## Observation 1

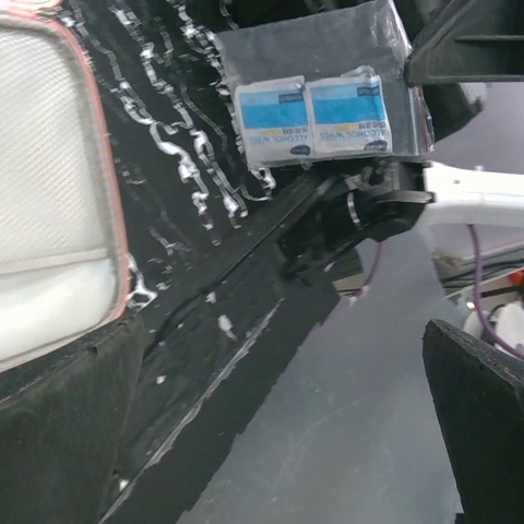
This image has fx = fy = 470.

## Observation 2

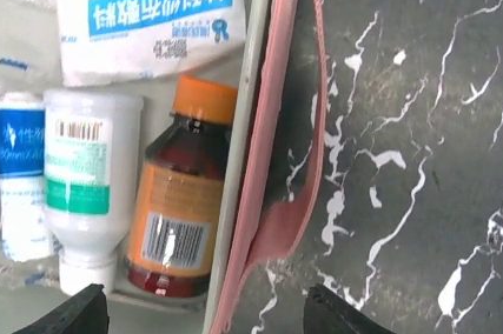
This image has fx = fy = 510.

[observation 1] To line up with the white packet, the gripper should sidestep right.
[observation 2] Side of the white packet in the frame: left.
